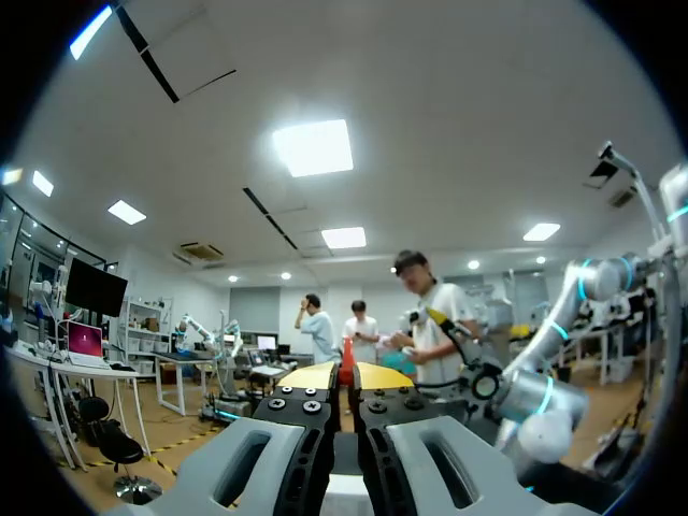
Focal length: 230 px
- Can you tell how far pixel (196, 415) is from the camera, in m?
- roughly 1.94 m
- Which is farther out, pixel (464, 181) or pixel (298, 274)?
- pixel (298, 274)
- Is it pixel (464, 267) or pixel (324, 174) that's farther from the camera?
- pixel (464, 267)
